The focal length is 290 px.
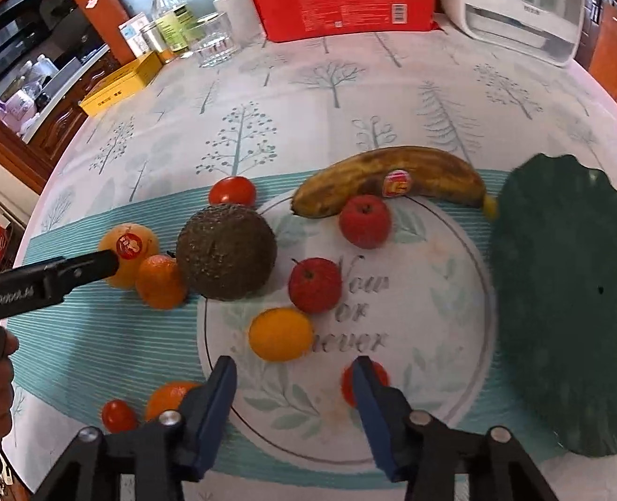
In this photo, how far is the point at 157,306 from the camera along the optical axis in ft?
0.603

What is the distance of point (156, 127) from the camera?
0.332 metres

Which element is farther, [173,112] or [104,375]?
[173,112]

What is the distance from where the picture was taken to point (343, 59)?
32.3 centimetres

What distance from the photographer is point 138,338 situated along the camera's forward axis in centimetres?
19.3

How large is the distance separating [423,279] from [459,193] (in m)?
0.068

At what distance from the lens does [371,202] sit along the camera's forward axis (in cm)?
17.8

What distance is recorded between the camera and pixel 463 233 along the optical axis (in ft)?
0.611

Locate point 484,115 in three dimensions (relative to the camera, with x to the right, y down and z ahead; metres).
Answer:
(0.187, -0.150, 0.239)

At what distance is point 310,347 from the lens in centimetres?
17.0

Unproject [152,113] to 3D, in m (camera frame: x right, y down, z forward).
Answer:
(-0.235, -0.222, 0.361)

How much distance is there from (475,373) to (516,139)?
23.2 centimetres

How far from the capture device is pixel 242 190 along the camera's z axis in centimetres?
20.9

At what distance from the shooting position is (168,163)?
28.3cm

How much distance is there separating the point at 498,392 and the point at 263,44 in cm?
55.3

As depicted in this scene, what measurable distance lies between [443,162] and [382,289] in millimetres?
99

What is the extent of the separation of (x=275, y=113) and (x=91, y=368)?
0.314 metres

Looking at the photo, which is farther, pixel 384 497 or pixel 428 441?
pixel 384 497

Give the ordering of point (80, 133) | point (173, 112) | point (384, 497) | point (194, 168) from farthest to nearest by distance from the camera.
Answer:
point (80, 133) → point (173, 112) → point (194, 168) → point (384, 497)

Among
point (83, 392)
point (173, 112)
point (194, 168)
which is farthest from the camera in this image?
point (173, 112)

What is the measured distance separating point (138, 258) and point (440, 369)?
220mm

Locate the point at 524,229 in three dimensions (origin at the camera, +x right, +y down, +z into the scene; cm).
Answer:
(15.4, -2.1, 16.3)

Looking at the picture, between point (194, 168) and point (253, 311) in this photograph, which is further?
point (194, 168)
